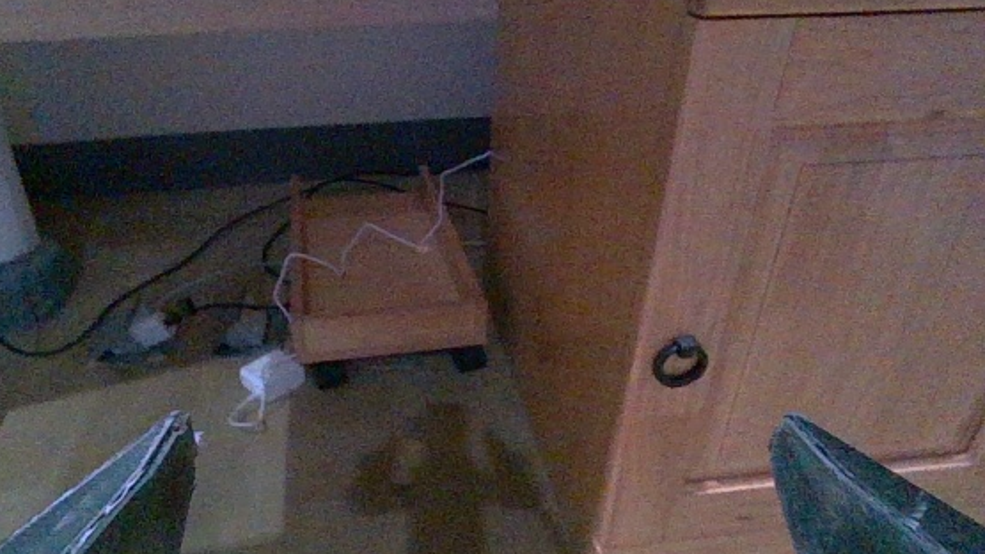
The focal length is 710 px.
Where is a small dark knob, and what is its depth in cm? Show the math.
Position in the image: (685, 345)
Endpoints: (659, 379), (701, 347)
Apparent size = sqrt((701 - 659)^2 + (379 - 347)^2) = 53 px
Physical size: about 3.8 cm
Distance = focal length * physical size / apparent size = 710 * 3.8 / 53 = 50.9 cm
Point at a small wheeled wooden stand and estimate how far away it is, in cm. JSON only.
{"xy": [425, 286], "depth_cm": 101.1}
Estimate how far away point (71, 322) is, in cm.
111.8
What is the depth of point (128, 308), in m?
1.15
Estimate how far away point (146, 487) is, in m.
0.08
